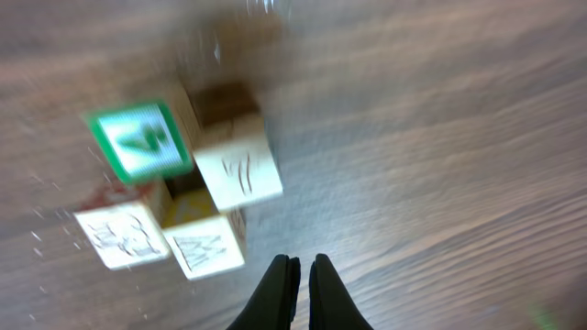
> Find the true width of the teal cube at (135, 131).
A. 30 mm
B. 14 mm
A.
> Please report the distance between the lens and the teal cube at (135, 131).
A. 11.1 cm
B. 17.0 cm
A.
